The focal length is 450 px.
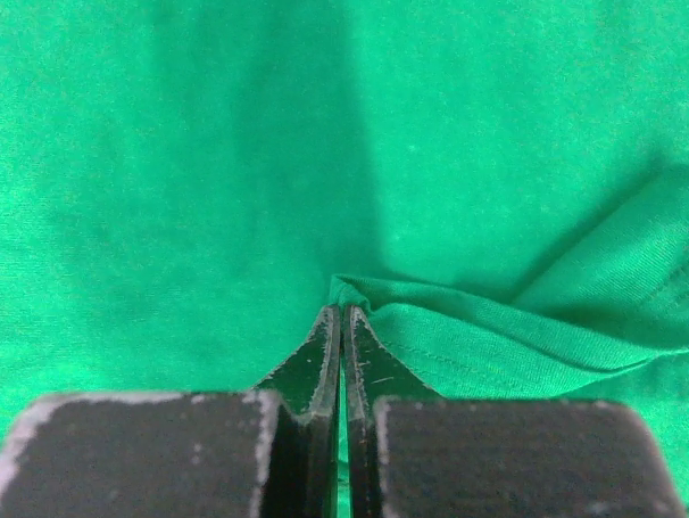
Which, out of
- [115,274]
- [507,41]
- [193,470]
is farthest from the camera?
[115,274]

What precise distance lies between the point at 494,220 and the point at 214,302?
10.3 centimetres

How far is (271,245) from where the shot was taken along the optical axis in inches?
6.24

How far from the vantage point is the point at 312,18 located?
14.2 centimetres

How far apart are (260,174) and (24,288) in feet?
0.355

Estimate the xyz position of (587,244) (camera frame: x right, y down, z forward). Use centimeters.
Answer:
(8.0, -0.5, 14.6)

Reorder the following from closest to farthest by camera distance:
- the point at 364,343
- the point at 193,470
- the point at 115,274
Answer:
the point at 193,470 → the point at 364,343 → the point at 115,274

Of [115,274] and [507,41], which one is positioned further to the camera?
[115,274]

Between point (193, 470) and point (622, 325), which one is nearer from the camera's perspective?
point (193, 470)

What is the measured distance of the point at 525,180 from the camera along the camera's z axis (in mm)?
144

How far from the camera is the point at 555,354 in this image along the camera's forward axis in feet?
0.497

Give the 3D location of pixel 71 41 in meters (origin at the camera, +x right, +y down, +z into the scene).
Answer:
(-0.096, -0.076, 0.154)

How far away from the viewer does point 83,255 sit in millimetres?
168

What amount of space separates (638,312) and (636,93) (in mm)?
70

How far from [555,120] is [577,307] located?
0.062 metres

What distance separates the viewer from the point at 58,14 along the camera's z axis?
0.503 ft

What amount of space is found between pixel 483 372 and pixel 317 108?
10.8 centimetres

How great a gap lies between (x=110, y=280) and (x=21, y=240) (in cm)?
4.0

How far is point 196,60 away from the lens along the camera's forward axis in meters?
0.150

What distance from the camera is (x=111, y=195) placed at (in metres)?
0.163

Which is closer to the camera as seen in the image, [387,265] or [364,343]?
[364,343]

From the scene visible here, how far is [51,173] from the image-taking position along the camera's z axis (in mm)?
164

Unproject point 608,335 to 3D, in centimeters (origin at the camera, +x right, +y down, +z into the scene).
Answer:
(8.9, 2.6, 14.7)
